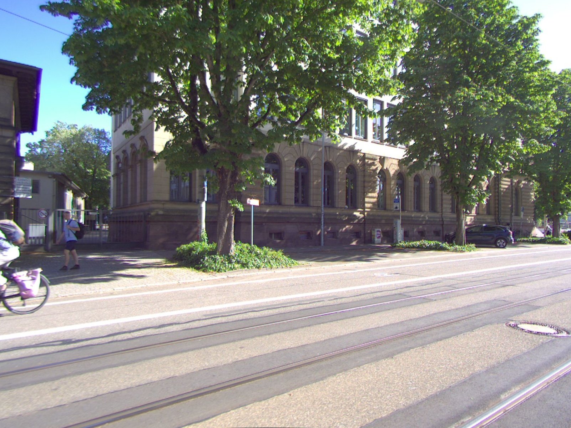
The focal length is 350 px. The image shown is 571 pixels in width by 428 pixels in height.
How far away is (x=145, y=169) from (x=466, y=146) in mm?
17499

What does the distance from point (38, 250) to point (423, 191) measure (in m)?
28.9

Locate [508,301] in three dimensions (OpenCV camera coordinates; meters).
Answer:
(4.36, 1.65, 7.07)

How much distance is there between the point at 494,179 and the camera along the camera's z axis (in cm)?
3734

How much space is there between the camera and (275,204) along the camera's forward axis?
813 inches

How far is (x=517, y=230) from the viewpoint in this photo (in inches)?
1506

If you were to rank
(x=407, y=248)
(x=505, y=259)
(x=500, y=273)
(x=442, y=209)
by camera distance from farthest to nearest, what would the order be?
(x=442, y=209) > (x=407, y=248) > (x=505, y=259) > (x=500, y=273)

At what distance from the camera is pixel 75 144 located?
55.3 meters

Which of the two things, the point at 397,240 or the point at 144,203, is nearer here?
the point at 144,203

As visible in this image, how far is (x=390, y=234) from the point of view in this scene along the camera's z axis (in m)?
26.8

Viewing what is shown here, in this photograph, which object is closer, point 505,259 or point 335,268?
point 335,268

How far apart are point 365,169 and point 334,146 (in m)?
3.22

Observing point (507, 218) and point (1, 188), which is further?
point (507, 218)

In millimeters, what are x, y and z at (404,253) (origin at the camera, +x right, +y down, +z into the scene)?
(6065, 1944, 18193)

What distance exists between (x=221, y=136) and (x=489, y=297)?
322 inches

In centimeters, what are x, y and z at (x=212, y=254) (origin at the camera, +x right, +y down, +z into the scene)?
(-256, 134, 1210)

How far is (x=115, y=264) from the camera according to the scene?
12.1m

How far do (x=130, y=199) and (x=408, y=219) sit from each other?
20364mm

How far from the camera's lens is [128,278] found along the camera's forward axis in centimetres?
982

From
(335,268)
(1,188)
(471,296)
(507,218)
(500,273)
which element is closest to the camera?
(471,296)

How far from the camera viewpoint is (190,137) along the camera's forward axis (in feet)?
42.2

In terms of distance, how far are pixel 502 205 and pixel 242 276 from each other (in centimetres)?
3676

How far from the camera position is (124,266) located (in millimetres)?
11749
